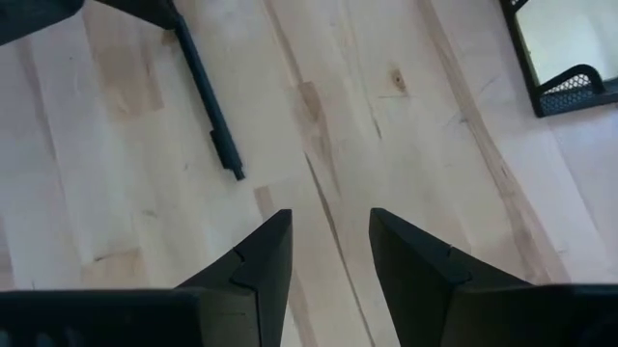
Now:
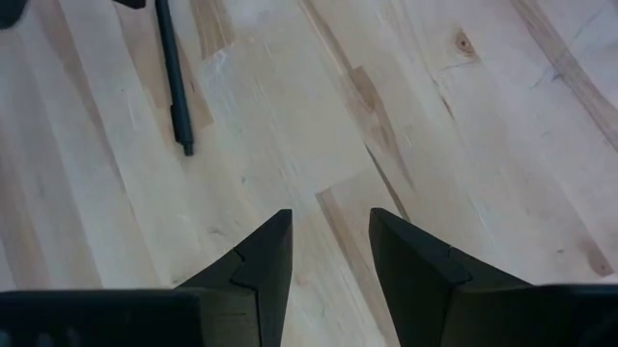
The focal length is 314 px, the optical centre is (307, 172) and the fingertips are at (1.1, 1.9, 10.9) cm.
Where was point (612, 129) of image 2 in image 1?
[495, 169]
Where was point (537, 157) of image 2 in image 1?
[440, 183]
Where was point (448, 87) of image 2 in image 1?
[381, 113]
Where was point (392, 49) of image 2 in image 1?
[340, 73]
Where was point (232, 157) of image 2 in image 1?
[177, 143]
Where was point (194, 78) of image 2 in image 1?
[151, 61]
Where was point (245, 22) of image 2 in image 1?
[212, 18]
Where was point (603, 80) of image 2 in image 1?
[495, 129]
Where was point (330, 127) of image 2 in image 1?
[275, 130]
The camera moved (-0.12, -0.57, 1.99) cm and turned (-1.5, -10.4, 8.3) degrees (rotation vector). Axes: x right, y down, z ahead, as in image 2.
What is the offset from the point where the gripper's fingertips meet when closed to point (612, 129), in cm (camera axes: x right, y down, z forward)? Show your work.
Match in image 1: (495, 169)
Lens distortion: small
Without the rotation = (495, 169) rotated by (1.5, 10.4, -8.3) degrees = (580, 124)
Disparity in x = 580 - 612 = -32 px
Pixels from centre = 580 - 307 = 273 px
Depth = (focal length · move right - pixels from centre · move ahead) / disparity = (314 · (-0.12) - 273 · 1.99) / (-32) = (-37.68 - 543.27) / (-32) = -580.95 / (-32) = 18.2 cm
Right of the camera ≈ 17.9 cm
Down from the camera ≈ -2.5 cm
From the fingertips = (right, down, depth) - fingertips = (17.9, -2.5, 18.2) - (1.1, 1.9, 10.9) = (16.8, -4.4, 7.3) cm
Is that point where the fingertips would close? no
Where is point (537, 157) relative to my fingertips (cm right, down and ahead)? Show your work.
Match in image 1: (440, 183)
Lens distortion: small, but there's too little parallax to triangulate reliably
Estimated depth ≈ 18.1 cm
Right of the camera = (x - centre x) · depth / focal length = (537 - 307) · 18.1 / 314 = 13.3 cm
Down from the camera = (y - centre y) · depth / focal length = (157 - 172) · 18.1 / 314 = -0.9 cm
From the fingertips = (right, down, depth) - fingertips = (13.3, -0.9, 18.1) - (1.1, 1.9, 10.9) = (12.2, -2.8, 7.2) cm
Is that point where the fingertips would close? no
